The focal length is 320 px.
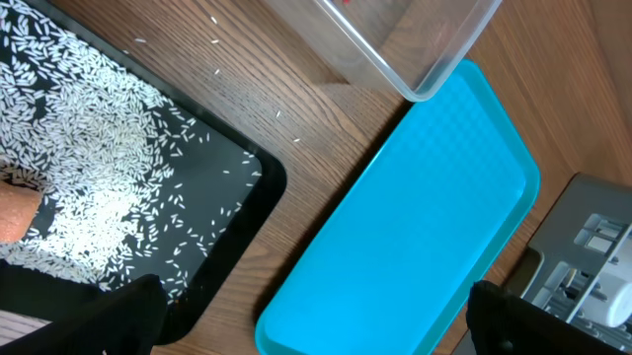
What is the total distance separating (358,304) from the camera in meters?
0.411

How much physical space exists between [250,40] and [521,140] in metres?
0.392

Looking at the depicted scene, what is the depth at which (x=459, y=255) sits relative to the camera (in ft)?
1.560

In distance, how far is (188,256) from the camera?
295mm

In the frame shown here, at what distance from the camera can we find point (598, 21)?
48.3 cm

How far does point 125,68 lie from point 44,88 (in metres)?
0.053

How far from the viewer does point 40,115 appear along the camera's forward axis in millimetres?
222

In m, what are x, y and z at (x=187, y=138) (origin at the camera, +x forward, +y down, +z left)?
(0.269, -0.033, 0.109)

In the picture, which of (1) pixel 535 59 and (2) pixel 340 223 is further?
(1) pixel 535 59

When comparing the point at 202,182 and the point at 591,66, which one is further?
the point at 591,66

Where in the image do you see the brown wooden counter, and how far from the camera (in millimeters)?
[336,128], 331 millimeters

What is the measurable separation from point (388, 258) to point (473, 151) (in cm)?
18.3

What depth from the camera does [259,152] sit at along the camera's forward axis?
29.5cm

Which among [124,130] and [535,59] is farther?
[535,59]

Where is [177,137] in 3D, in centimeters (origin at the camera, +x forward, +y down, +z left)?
(26.5, -3.4, 11.6)

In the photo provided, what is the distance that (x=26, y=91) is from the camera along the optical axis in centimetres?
21.6

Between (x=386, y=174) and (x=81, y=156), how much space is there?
291mm

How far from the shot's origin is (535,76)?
450 millimetres
